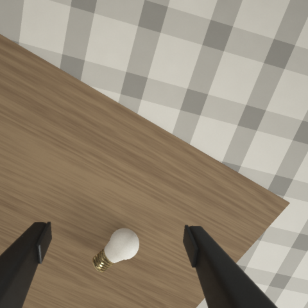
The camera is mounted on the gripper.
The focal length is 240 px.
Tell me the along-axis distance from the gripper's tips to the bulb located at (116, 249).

Roughly 0.056 metres.

